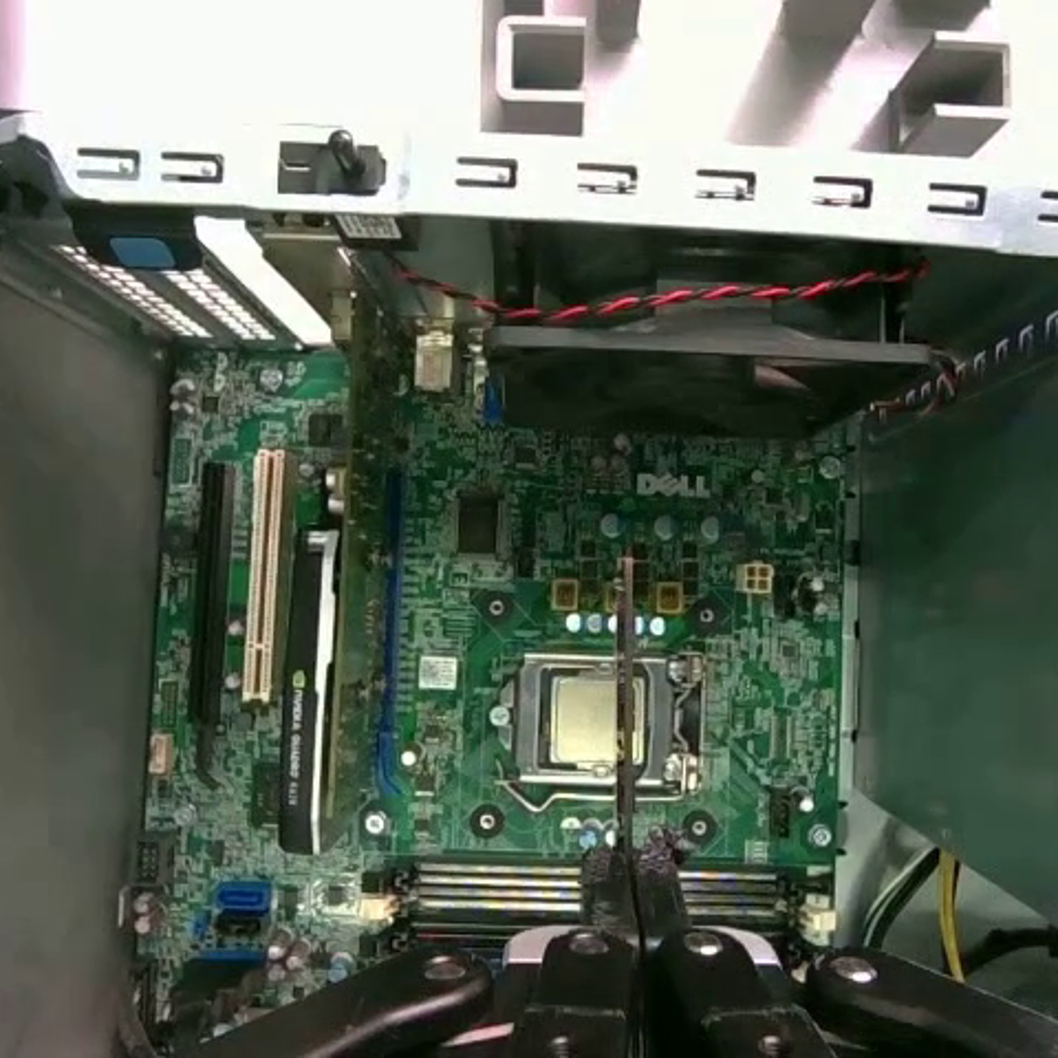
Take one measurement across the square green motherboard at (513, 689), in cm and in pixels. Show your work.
Physical size: about 24.2 cm
Edge pixels: (155, 678), (838, 699)
Apparent size = sqrt((838 - 155)^2 + (699 - 678)^2) = 683 px
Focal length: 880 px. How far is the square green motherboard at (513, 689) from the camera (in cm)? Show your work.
Depth = focal length * physical size / apparent size = 880 * 24.2 / 683 = 31.2 cm
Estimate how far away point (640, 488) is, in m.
0.32
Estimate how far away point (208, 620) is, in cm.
29.9
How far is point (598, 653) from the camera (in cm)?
30.7
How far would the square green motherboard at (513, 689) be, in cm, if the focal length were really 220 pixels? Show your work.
Depth = focal length * physical size / apparent size = 220 * 24.2 / 683 = 7.8 cm
